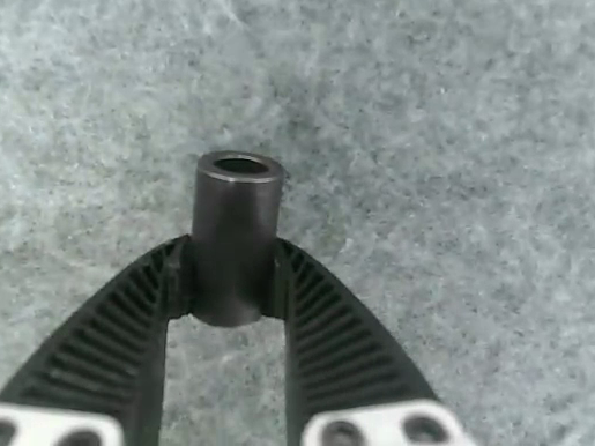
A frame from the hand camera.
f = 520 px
> Looking at the sleeve, how wide is it? Give it in inches. Reply in plain English.
0.8 inches
> How long is the sleeve, as best you can tell? Give it in inches. Reply in plain English.
I'd say 1.6 inches.
> camera to the sleeve distance pls
Give it in inches. Reply in plain English.
I'd say 4.4 inches.
